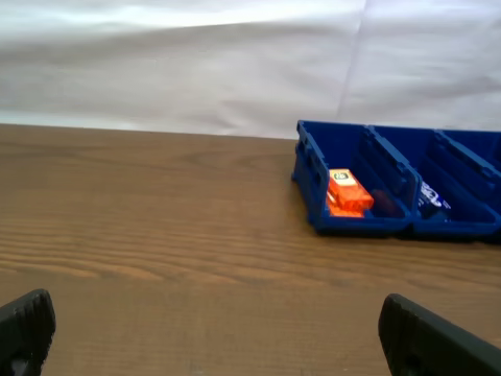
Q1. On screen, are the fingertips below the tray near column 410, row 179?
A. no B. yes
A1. B

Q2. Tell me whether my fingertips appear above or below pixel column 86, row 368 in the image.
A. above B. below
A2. A

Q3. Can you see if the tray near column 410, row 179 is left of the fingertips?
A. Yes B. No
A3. B

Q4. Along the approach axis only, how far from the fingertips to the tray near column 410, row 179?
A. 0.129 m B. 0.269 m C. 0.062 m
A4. B

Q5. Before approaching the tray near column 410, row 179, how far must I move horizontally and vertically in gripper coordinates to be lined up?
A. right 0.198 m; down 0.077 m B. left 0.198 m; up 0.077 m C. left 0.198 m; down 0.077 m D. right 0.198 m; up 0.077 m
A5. A

